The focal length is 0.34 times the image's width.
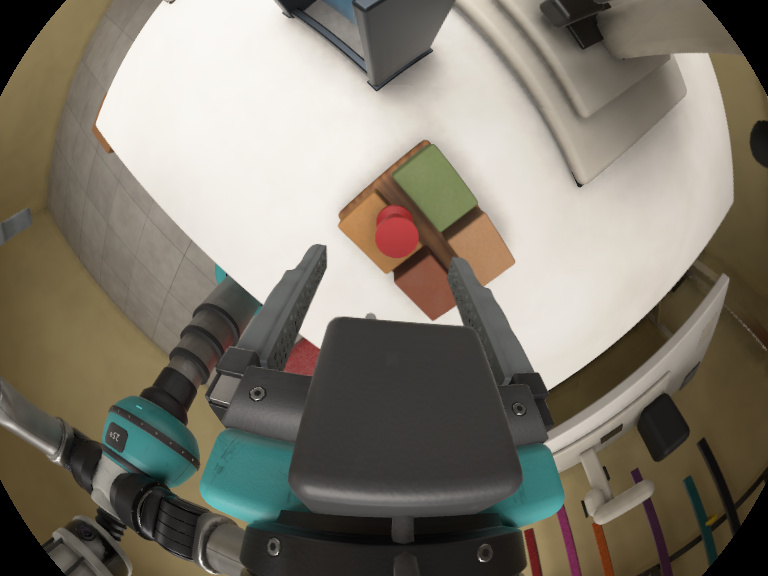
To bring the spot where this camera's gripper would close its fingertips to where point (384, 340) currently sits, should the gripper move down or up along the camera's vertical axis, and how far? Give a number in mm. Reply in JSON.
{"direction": "down", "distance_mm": 27}

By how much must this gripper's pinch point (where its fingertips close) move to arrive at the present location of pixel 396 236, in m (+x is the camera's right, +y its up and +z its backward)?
(0.009, 0.034, -0.086)

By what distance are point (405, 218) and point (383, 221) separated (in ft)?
0.071

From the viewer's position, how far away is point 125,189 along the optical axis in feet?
3.090

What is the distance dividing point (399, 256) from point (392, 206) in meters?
0.065

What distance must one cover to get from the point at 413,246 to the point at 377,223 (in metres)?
0.063

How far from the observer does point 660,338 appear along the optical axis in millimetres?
1269

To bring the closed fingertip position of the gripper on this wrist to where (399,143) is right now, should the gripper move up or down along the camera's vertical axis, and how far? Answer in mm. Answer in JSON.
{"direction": "up", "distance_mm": 174}

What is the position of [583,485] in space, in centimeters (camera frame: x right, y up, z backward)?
(148.0, -146.5, -109.9)

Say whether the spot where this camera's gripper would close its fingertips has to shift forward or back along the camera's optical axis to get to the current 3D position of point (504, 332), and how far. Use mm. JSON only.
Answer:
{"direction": "back", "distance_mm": 67}

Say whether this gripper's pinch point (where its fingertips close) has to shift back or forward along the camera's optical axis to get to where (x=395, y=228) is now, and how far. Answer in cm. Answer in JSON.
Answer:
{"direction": "forward", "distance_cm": 8.2}

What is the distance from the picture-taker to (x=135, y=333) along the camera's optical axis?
1.479 metres

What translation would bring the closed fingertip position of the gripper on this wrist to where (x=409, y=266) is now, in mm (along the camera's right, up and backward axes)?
(31, 12, -180)

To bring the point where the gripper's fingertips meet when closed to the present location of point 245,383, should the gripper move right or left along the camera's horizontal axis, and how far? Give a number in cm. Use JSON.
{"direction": "left", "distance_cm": 3.9}

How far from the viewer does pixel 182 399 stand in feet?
1.308

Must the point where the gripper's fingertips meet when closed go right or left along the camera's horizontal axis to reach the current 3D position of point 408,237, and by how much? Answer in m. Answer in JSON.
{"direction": "right", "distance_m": 0.021}

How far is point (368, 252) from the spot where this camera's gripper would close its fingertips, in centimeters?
16.2

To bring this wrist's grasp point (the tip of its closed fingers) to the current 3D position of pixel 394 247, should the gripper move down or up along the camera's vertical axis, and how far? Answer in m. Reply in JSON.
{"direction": "up", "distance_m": 0.024}

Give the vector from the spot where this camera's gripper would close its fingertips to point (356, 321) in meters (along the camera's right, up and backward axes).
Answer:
(-0.008, -0.024, 0.118)

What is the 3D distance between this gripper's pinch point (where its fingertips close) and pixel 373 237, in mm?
155
